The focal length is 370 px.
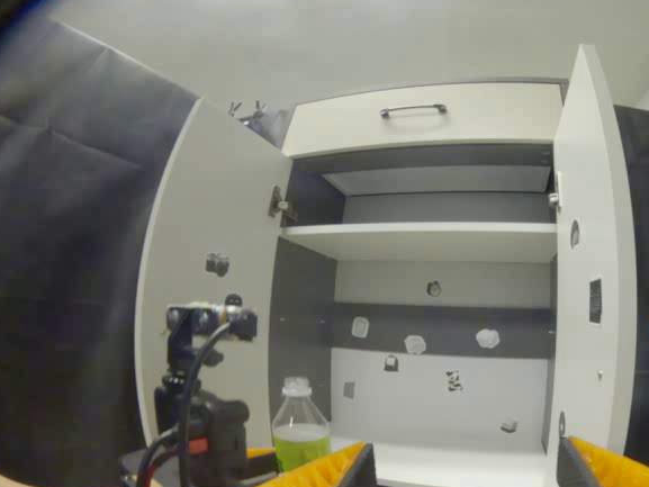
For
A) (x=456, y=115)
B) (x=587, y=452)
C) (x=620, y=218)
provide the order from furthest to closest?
1. (x=456, y=115)
2. (x=620, y=218)
3. (x=587, y=452)

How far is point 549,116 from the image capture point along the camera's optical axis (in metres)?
0.49

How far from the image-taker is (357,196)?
2.979 feet

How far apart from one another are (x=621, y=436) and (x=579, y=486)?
14.4cm

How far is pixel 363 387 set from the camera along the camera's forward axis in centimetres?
77.9

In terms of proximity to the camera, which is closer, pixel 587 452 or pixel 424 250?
pixel 587 452

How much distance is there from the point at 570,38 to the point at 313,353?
2.23 meters

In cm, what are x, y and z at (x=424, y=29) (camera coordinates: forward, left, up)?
(175.7, -42.1, 145.6)

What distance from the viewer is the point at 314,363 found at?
0.76 meters

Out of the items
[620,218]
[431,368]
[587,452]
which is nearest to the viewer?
[587,452]

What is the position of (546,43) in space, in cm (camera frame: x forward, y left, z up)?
(155.2, -110.6, 143.1)

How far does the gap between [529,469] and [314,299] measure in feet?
1.92

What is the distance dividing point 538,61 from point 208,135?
217.6 centimetres

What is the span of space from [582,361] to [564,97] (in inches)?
20.54

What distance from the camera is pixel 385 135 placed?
0.61m

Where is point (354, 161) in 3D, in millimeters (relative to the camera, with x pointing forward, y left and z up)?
(677, -49, 177)

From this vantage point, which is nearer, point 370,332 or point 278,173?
point 278,173

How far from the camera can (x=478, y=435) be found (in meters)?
0.62

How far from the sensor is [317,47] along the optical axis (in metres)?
2.06

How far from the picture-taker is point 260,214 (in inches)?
23.32

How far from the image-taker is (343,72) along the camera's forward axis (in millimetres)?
2266

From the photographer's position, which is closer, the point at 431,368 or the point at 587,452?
the point at 587,452

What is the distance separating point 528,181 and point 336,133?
39.6 centimetres
